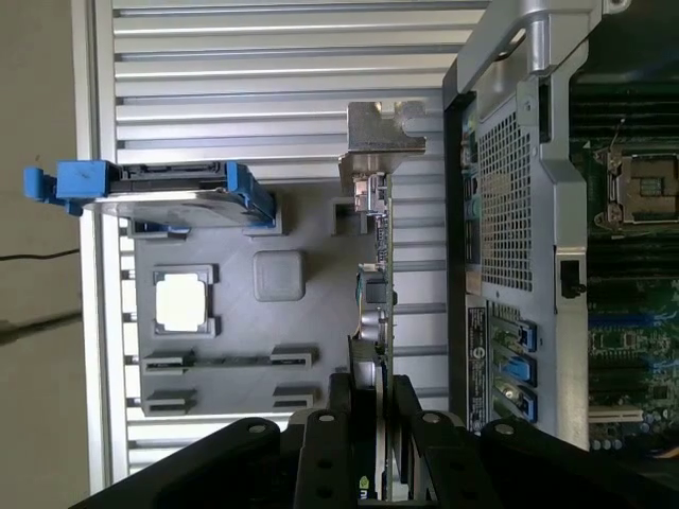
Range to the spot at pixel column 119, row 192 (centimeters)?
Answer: 22.7 cm.
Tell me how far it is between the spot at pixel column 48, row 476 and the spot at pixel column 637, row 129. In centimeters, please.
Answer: 161.0 cm.
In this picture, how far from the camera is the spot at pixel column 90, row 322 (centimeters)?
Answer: 38.2 cm.
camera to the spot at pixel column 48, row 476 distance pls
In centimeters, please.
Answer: 122.9 cm.
